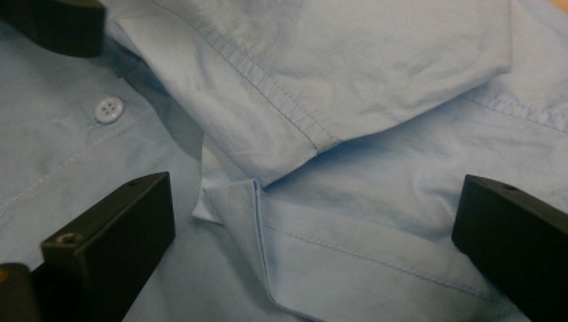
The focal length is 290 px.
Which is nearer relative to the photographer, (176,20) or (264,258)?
(264,258)

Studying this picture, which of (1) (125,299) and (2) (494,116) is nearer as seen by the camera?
(1) (125,299)

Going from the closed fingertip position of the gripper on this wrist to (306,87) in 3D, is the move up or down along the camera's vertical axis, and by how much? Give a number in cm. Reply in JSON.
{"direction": "up", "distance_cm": 2.9}

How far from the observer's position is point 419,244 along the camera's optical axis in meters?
0.081

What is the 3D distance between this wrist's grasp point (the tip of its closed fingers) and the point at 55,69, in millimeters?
121

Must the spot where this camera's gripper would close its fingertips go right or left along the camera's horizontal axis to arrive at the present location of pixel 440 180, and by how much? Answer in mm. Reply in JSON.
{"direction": "right", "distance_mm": 39}

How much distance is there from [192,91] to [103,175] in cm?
3.9

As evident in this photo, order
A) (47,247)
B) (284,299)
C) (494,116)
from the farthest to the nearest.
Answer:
(494,116) → (284,299) → (47,247)

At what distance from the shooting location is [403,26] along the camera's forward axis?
0.288 feet

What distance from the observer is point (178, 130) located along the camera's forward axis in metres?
0.099

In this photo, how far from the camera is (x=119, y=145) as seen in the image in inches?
3.80

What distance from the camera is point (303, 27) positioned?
92mm

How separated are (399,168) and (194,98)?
67mm

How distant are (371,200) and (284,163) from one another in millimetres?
29

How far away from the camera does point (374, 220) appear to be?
8.6cm

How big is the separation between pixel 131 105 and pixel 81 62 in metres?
0.050

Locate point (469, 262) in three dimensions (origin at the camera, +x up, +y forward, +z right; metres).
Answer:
(-0.027, 0.078, 0.050)

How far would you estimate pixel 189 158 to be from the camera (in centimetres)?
9.5

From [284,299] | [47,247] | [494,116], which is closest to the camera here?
[47,247]

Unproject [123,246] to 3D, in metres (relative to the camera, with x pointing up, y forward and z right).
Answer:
(-0.018, 0.061, -0.034)

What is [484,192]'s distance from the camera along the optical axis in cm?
7.4

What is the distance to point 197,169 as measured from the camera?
9.3cm

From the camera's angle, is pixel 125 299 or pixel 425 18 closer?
pixel 125 299

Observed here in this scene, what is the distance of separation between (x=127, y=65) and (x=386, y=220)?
0.364 feet

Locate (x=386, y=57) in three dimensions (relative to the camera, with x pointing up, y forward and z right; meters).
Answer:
(0.031, 0.087, 0.031)

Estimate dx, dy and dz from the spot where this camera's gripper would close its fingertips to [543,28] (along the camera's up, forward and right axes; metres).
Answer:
(0.064, 0.014, 0.104)

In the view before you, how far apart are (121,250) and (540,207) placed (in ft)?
0.302
